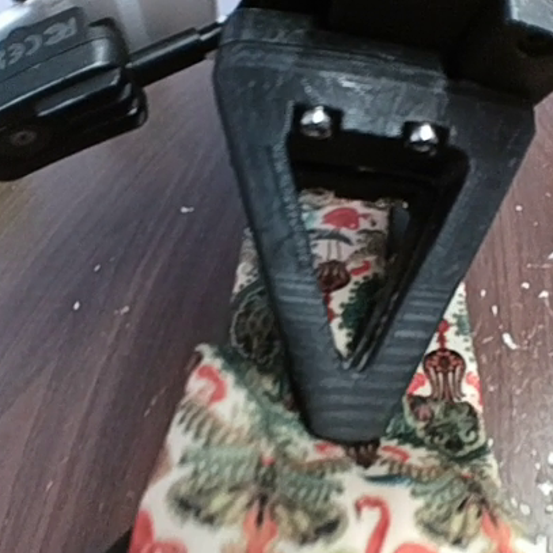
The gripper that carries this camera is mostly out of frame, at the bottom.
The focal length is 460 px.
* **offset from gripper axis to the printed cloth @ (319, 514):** left: 0 centimeters, up: 3 centimeters
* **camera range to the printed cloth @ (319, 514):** 6 centimeters
